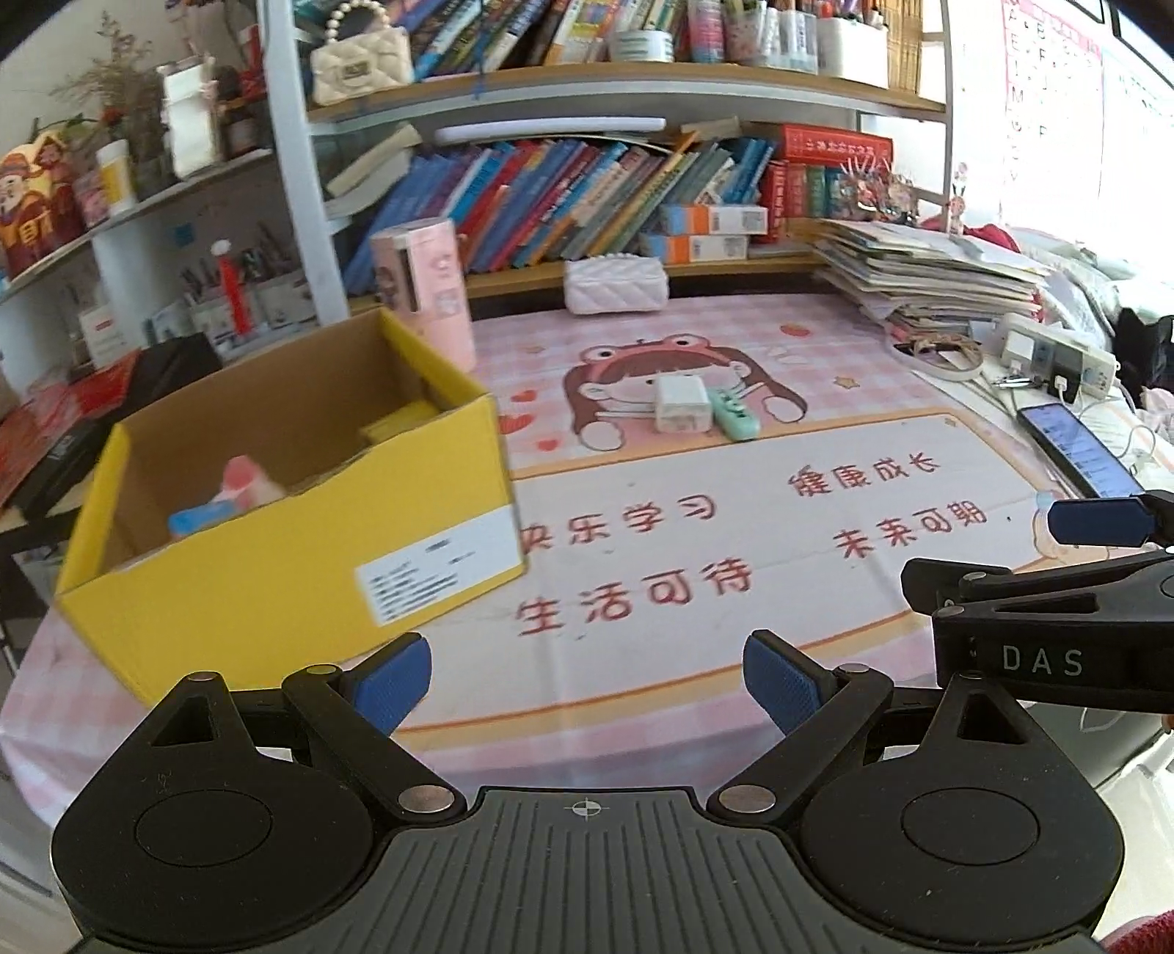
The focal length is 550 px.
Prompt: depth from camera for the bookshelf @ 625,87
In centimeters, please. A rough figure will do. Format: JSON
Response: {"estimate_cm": 60}

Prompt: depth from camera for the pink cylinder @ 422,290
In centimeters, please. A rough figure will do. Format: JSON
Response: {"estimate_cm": 46}

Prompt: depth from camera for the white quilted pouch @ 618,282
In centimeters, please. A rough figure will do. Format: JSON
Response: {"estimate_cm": 61}

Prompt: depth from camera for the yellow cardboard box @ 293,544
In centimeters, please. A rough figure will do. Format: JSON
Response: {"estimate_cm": 22}

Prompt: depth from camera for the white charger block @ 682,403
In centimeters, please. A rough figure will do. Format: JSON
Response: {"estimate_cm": 41}

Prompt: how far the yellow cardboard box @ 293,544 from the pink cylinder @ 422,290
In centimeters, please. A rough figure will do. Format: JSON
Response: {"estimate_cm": 32}

